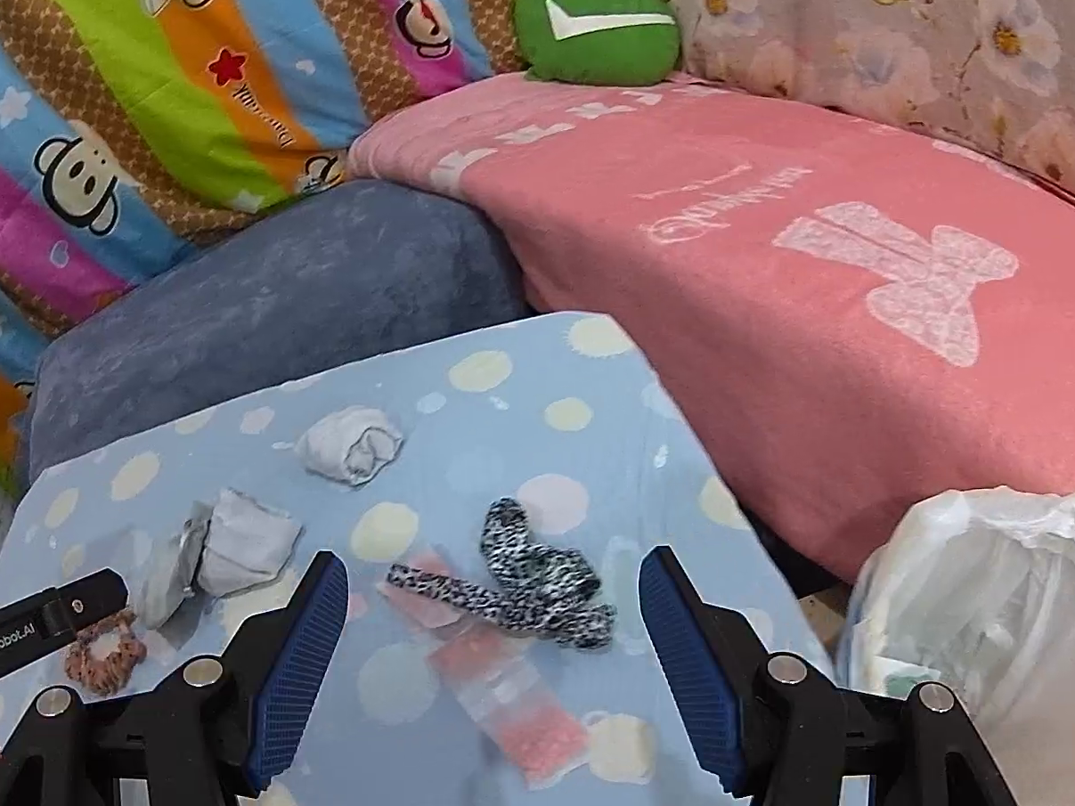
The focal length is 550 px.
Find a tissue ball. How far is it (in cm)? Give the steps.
Pixel: (353, 445)
Edges: (317, 474), (385, 414)
Size in the image = sqrt((385 - 317)**2 + (474 - 414)**2) = 91 px
True size ~ 6.3 cm
Depth = focal length * true size / size in the image = 550 * 6.3 / 91 = 38.1 cm
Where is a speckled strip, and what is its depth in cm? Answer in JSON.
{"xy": [522, 588], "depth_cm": 28.1}
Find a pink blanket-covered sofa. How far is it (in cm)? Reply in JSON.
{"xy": [847, 289], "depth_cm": 36.3}
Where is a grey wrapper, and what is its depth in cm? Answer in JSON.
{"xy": [223, 557], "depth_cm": 30.9}
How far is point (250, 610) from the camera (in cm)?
31.1
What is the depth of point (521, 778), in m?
0.220
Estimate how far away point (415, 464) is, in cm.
38.0
